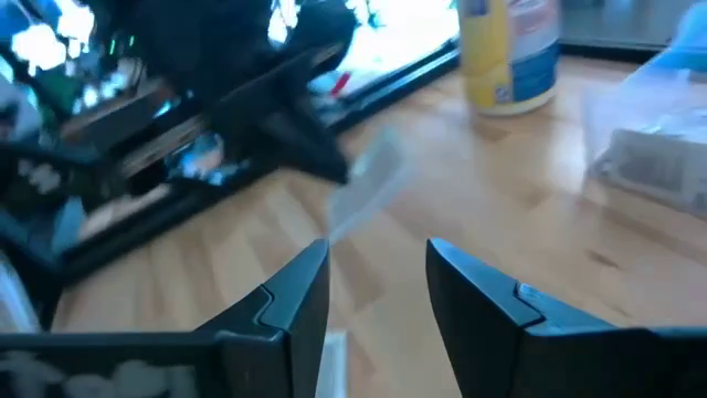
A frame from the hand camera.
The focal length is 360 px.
how far away is the spot at (633, 304) from the camera in this shot
(Unit: centimeters)
22.4 cm

checking depth order, the spot at (550, 315) or the spot at (624, 281) nearer the camera?
the spot at (550, 315)

Give me the depth of the spot at (463, 307). (Unit: centimeters)
8.2 cm

depth from camera for the spot at (159, 363)
(Unit: centimeters)
3.3 cm

What's the camera depth reading for the spot at (434, 187)? (Unit: centimeters)
37.2 cm

